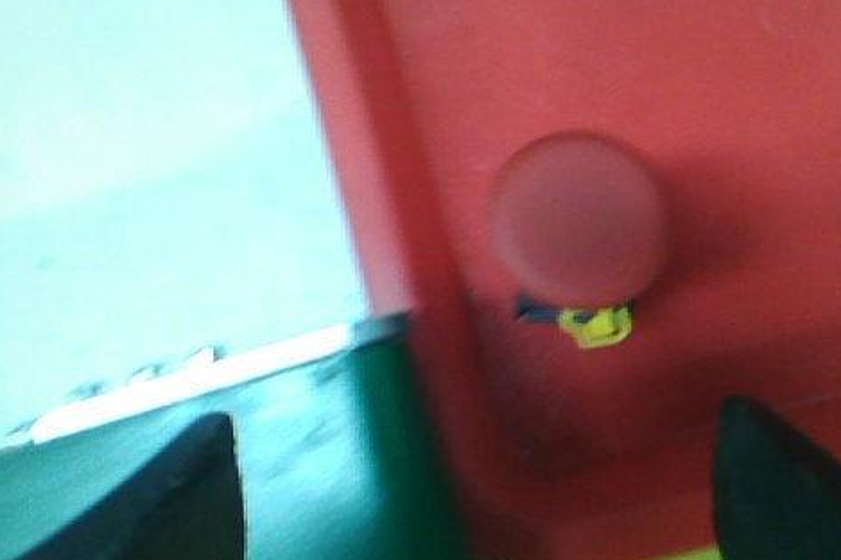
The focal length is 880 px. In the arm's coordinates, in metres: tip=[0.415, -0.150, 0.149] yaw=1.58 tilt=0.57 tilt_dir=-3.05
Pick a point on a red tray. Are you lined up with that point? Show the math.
Red tray: pixel (797, 9)
Spot straight below the gripper: (518, 445)
Offset right in the image ≈ 0.083 m
Offset up in the image ≈ 0.121 m
Image right, in the arm's axes = (cos(yaw), sin(yaw)) = (cos(1.58), sin(1.58)) = (-0.009, 1.000)
Image up, in the arm's axes = (-sin(yaw), cos(yaw)) = (-1.000, -0.009)
Move = offset right × image right + offset up × image up = 0.083 × (-0.009, 1.000) + 0.121 × (-1.000, -0.009) = (-0.122, 0.082) m
Goal = tip + move = (0.415, -0.150) + (-0.122, 0.082) = (0.293, -0.068) m
Distance to move = √((-0.122)² + 0.082²) = 0.147 m
Lined up (within 0.02 m)? 0.147 ≥ 0.02, so no
